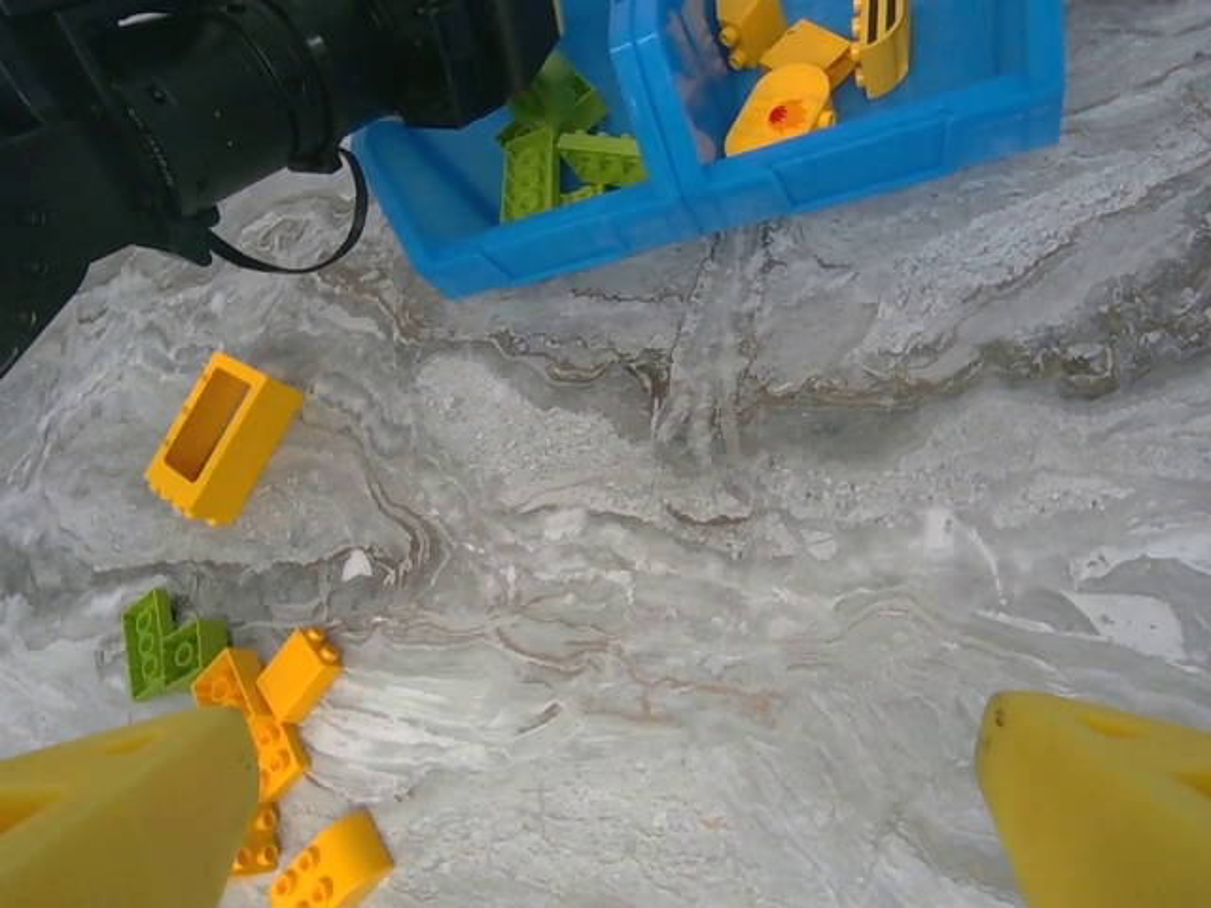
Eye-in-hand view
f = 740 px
Input: If arms enter from the left and right edges of the photo and the nearer arm always does the grasp, should the right arm take the blue bin at <977, 99>?
A) no
B) yes
Output: B
Input: Which side of centre would the small orange brick at <305, 666> appear on in a copy of this photo wrongly mirrored left-to-right once, left or right?
A) right
B) left
Output: A
Input: Pulling the small orange brick at <305, 666> toward the side edge of the photo it's closest to: left or right?
A) left
B) right
Output: A
